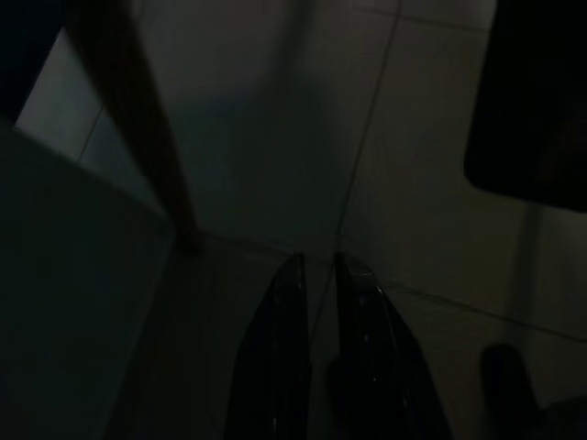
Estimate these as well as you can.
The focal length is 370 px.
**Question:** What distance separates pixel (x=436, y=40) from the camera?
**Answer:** approx. 80.1 centimetres

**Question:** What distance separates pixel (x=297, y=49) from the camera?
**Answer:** approx. 81.2 centimetres

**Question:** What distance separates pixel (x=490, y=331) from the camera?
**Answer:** approx. 63.9 centimetres

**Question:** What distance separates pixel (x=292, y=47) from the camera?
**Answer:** approx. 81.4 centimetres

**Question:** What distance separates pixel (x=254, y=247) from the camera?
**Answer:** approx. 70.5 centimetres

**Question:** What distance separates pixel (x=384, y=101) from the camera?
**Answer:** approx. 77.3 centimetres

